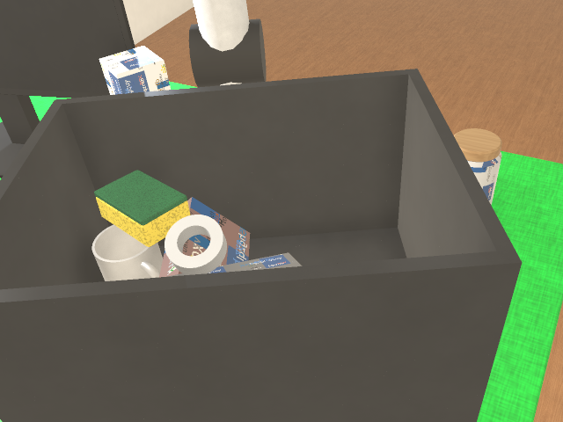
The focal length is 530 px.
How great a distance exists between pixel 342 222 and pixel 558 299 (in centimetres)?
26.6

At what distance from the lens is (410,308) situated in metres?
0.362

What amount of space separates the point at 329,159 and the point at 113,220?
255mm

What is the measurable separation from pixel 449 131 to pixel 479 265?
167 mm

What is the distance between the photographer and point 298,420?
1.478 ft

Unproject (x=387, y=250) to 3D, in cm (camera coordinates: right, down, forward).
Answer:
(13.4, 5.0, 66.5)

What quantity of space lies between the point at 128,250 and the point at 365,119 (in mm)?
322

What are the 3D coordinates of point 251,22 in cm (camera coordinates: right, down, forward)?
(-4.6, -28.4, 79.2)

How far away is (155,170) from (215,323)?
31.2 cm

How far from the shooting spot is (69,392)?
41.5 centimetres

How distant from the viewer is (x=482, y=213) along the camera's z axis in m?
0.377

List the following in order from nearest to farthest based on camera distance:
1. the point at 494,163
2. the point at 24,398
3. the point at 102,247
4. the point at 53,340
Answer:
the point at 53,340 → the point at 24,398 → the point at 102,247 → the point at 494,163

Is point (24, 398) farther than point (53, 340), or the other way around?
point (24, 398)

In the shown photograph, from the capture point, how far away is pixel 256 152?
0.619 m

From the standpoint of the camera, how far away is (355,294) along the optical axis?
35.2 centimetres

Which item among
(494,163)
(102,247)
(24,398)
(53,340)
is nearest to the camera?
(53,340)

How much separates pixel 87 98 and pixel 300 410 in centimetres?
39.4

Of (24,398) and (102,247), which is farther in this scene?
(102,247)

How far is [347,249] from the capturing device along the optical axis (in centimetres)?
67.3

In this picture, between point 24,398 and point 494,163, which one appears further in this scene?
point 494,163

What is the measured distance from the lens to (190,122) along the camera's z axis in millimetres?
592

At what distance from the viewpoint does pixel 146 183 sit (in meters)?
0.582

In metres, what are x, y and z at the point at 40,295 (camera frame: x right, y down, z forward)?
(-0.160, 0.056, 0.350)
